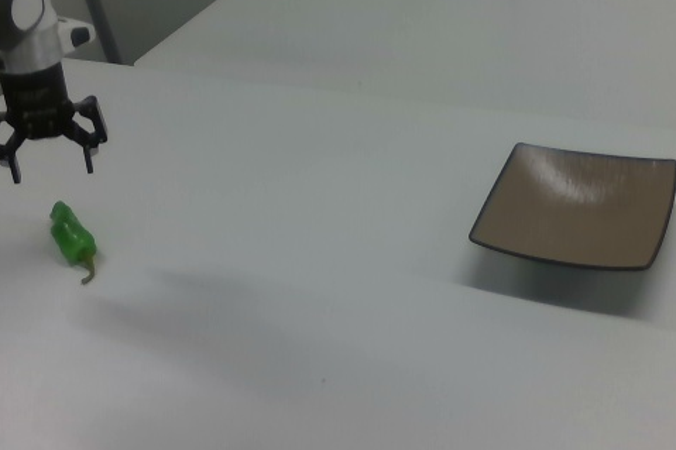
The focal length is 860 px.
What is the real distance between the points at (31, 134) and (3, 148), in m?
0.04
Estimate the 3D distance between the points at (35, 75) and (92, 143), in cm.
12.6
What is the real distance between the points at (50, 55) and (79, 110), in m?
0.10
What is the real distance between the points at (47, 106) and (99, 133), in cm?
8.2
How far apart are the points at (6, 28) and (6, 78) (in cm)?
14.7
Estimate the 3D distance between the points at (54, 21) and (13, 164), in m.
0.21
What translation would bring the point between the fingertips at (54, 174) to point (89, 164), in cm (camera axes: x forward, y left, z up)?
-0.8, -5.0, 1.4
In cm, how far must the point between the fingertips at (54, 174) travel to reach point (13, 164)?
5.5
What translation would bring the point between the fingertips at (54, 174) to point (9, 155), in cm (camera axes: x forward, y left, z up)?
-4.1, 4.5, 2.6
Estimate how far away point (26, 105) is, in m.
1.06
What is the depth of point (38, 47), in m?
1.02
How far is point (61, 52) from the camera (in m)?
1.06
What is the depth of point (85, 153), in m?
1.13
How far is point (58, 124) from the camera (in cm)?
109.6
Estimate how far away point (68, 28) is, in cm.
106.5
